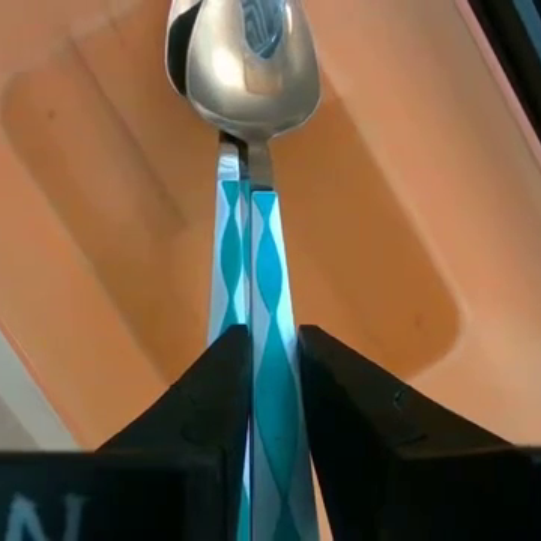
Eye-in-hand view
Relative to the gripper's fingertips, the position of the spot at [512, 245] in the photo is higher.
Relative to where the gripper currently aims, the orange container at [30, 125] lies 3 in to the left and 2 in up.
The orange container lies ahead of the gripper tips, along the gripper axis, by 3 in.
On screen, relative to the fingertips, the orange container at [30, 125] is higher.
